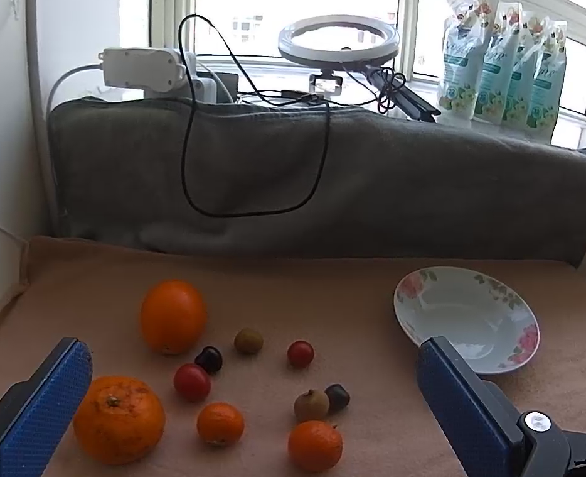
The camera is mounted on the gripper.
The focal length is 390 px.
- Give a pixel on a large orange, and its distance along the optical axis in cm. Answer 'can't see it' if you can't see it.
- column 173, row 317, 33.5 cm
